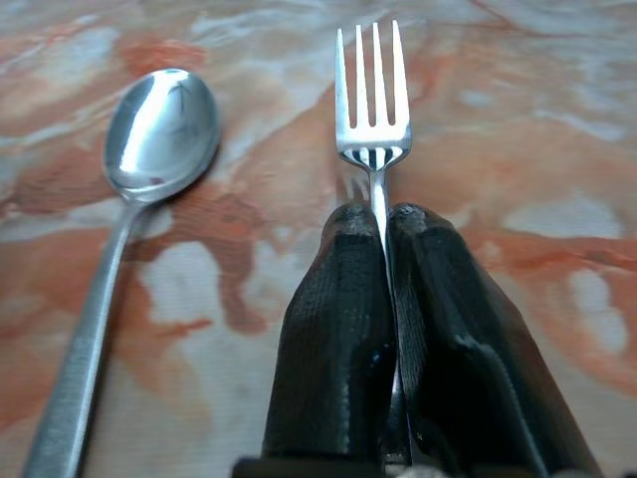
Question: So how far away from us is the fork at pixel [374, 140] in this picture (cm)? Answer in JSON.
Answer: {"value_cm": 13.3}

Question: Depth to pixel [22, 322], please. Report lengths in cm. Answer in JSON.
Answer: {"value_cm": 11.2}

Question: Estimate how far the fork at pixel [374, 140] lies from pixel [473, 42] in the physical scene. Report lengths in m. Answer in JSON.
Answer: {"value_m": 0.112}

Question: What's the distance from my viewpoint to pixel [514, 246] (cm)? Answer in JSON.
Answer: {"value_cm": 11.8}

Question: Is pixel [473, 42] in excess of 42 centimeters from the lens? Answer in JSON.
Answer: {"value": false}

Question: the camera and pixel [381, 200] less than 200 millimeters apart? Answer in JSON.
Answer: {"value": true}

